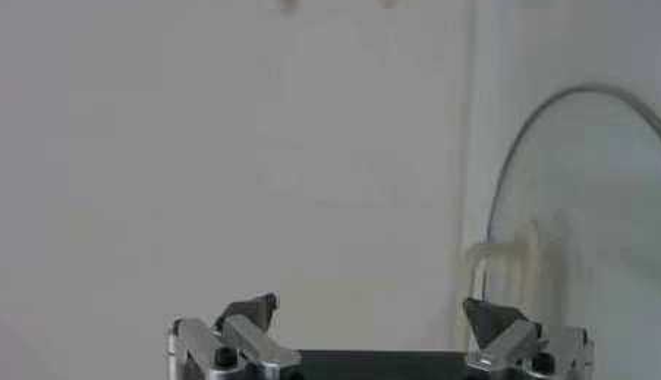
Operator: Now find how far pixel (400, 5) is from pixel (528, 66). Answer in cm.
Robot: It's about 19.9 cm.
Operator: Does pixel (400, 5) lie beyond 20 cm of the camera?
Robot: yes
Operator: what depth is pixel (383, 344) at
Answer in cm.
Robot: It's roughly 56.1 cm from the lens.
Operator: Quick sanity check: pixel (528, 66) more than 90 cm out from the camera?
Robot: no
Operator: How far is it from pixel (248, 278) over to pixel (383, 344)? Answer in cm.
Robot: Estimated: 17.4 cm.
